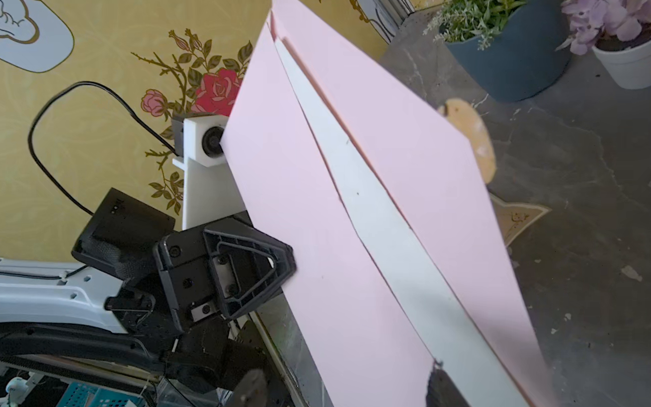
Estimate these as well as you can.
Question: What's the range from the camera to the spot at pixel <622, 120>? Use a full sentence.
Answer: The camera sees the spot at pixel <622, 120> at a depth of 0.332 m.

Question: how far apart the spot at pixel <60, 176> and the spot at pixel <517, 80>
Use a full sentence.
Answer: The actual distance between the spot at pixel <60, 176> and the spot at pixel <517, 80> is close to 0.754 m.

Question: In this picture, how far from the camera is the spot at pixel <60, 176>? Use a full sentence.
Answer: The picture puts the spot at pixel <60, 176> at a depth of 0.630 m.

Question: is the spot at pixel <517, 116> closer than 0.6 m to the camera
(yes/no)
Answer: yes

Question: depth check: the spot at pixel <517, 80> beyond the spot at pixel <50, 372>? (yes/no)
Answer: no

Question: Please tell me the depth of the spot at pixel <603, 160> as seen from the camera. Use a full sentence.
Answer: The spot at pixel <603, 160> has a depth from the camera of 0.327 m.

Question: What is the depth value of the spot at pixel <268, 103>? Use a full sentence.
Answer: The spot at pixel <268, 103> has a depth from the camera of 0.177 m.

